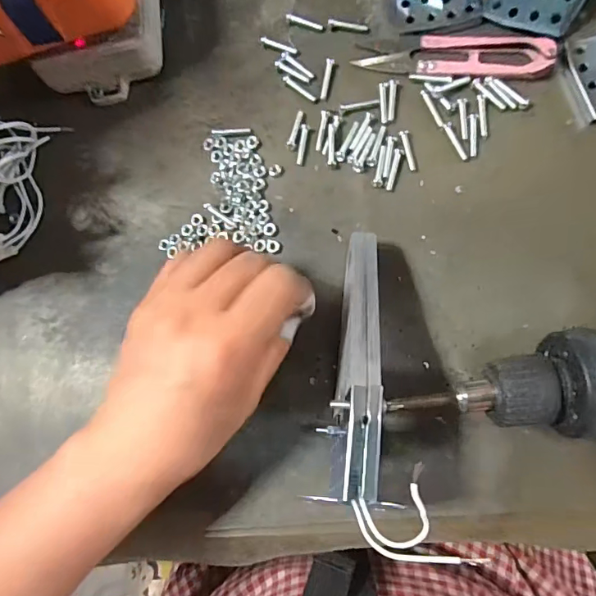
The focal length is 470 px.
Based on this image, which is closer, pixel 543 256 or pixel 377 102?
pixel 543 256

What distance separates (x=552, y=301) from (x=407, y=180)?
99 millimetres

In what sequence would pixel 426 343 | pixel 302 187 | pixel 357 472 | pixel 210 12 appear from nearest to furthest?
pixel 357 472, pixel 426 343, pixel 302 187, pixel 210 12

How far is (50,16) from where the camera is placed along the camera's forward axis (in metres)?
0.26

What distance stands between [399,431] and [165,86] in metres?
0.25

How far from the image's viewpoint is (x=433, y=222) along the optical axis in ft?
0.87

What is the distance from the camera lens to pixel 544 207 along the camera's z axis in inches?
10.26

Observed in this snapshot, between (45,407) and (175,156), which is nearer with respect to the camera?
(45,407)

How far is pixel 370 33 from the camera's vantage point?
0.29 metres

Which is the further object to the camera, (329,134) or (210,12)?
(210,12)

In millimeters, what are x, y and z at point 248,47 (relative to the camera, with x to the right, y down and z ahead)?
(-29, -144, 304)

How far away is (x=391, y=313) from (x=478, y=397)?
8.2 cm

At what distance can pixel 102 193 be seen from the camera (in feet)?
0.98

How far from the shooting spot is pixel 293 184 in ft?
0.92

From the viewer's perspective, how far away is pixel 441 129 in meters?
0.27

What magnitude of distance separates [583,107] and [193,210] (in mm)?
214

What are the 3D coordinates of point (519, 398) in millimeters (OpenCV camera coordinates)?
(83, 39, 176)

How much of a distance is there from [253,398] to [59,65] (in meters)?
0.23

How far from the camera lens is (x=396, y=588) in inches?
10.70

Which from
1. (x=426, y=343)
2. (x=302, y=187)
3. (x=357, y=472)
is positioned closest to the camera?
(x=357, y=472)

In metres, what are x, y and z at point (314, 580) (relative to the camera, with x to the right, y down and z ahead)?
(0.010, 0.169, 0.258)

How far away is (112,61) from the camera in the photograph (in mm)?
295

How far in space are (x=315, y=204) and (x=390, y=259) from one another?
0.05 metres
